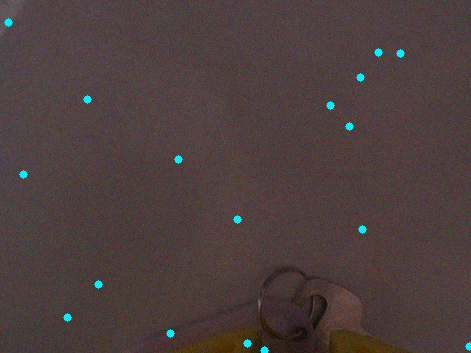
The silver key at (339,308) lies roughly 17 millimeters from the fingertips.
